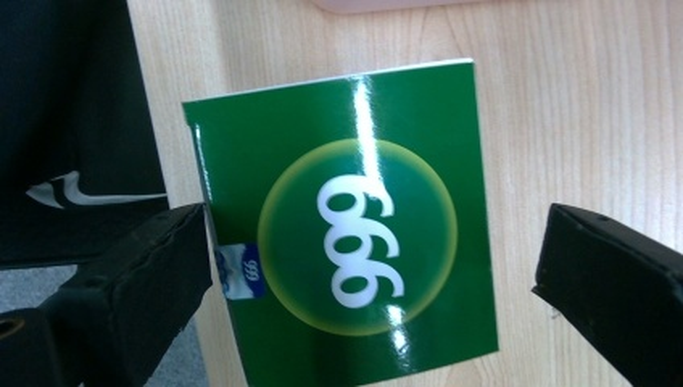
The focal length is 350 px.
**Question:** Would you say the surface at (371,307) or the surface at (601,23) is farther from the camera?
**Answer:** The surface at (601,23)

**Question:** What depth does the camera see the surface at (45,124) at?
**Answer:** Around 18.9 cm

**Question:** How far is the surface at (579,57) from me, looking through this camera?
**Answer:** Around 17.2 cm

